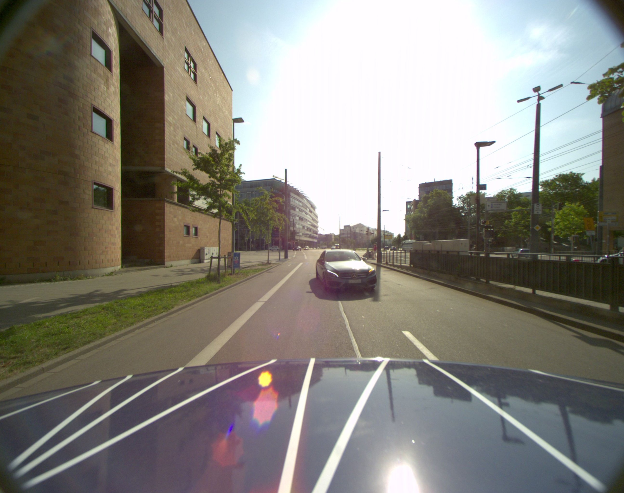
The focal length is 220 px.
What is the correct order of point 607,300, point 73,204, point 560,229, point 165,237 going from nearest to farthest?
point 607,300 < point 73,204 < point 165,237 < point 560,229

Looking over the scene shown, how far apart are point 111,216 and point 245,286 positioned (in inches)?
300

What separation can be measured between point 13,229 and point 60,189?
78.0 inches

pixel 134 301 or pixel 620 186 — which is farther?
pixel 620 186

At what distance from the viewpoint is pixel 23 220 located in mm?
7869

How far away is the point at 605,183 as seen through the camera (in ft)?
96.8

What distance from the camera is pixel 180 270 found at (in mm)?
13874

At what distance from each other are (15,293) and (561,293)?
14868mm

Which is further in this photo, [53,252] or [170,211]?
[170,211]

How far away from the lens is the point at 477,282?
7.09m

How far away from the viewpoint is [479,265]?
7.02m

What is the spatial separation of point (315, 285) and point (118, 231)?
10682 mm

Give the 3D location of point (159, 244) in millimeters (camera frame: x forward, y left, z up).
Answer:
(14233, 9979, 285)

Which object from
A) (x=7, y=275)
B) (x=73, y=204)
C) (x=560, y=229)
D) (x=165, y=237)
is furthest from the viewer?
(x=560, y=229)

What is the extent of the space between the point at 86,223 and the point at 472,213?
8966cm

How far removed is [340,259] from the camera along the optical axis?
33.6ft

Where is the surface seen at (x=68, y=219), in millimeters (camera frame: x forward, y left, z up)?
(8806, 9843, 1161)

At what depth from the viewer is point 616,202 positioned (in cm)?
2839

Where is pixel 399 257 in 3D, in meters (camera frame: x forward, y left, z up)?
(14.12, -5.52, -0.58)

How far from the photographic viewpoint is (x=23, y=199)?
25.7ft

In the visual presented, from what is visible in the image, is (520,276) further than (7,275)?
No

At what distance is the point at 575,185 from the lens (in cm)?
4920

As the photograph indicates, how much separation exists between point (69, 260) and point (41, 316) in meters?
5.52
